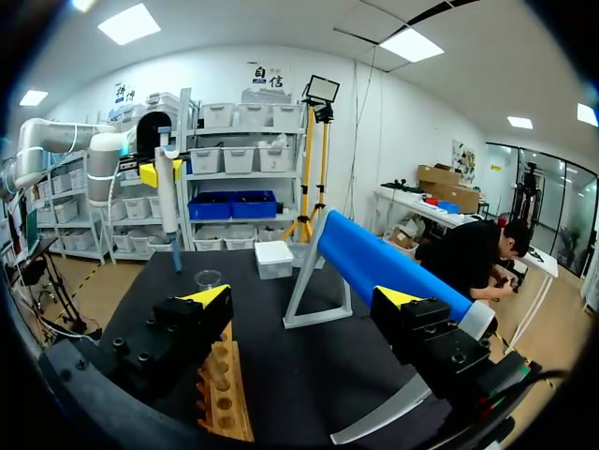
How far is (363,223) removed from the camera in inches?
113.03

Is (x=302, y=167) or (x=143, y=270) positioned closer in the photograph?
(x=143, y=270)

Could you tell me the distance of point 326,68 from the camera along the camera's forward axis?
203.9 centimetres

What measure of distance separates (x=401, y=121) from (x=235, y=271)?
3.13 m

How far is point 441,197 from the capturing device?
8.242 ft

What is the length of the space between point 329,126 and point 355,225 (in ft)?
7.73

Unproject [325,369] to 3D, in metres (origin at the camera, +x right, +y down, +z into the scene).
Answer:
(0.041, 0.279, 0.287)

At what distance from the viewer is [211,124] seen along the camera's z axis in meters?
1.49

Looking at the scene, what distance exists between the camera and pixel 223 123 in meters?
1.52

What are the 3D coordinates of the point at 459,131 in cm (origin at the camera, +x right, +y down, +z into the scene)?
(333.5, -187.3, 293.0)

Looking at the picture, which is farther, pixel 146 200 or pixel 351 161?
pixel 351 161

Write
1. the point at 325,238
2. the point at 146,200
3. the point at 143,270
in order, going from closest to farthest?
the point at 325,238 < the point at 143,270 < the point at 146,200

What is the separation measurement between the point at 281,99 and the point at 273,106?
584mm

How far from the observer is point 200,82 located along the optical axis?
170.1 centimetres

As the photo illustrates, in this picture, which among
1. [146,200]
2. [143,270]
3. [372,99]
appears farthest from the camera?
[372,99]

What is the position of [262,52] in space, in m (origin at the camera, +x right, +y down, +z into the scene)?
(-0.508, -2.064, 1.768)

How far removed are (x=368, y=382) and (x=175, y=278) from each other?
590 mm

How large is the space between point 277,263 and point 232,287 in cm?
15.0

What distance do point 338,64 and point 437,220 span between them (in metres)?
2.31

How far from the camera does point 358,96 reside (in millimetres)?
2266

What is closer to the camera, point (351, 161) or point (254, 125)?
point (254, 125)

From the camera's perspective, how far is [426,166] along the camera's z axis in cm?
258.0

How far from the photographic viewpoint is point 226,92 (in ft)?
6.05
